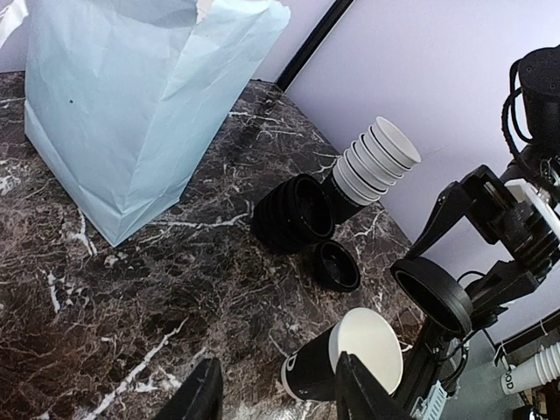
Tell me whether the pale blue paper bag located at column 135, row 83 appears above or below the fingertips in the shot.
In the shot, the pale blue paper bag located at column 135, row 83 is above the fingertips.

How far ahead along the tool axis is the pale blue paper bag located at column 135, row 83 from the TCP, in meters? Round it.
Still 0.13 meters.

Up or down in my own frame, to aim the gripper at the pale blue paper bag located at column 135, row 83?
The gripper should go up.

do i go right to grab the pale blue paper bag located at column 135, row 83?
No

